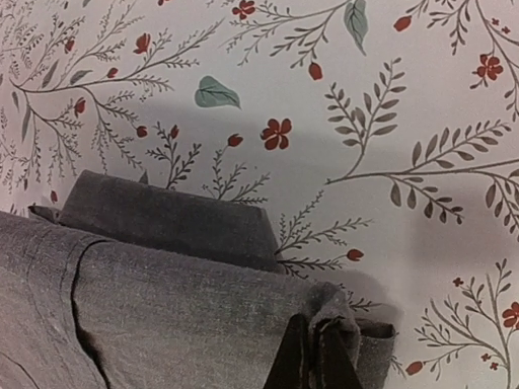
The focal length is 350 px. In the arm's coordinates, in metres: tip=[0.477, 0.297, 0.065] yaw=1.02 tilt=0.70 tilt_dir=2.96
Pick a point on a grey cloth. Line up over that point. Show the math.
Grey cloth: at (114, 208)
Where the gripper would land: (349, 291)
Error right in the image ≈ -0.138 m
Error up in the image ≈ 0.039 m
Image right, in the arm's axes = (cos(yaw), sin(yaw)) = (cos(1.02), sin(1.02)) = (0.523, 0.852)
Image up, in the arm's axes = (-sin(yaw), cos(yaw)) = (-0.852, 0.523)
Move = error right * image right + error up * image up = -0.138 * (0.523, 0.852) + 0.039 * (-0.852, 0.523) = (-0.105, -0.097) m
Goal = tip + move = (0.477, 0.297) + (-0.105, -0.097) = (0.372, 0.200) m
Distance to move = sqrt((-0.105)^2 + (-0.097)^2) = 0.143 m
Already lined up (within 0.02 m)? 0.143 >= 0.02, so no
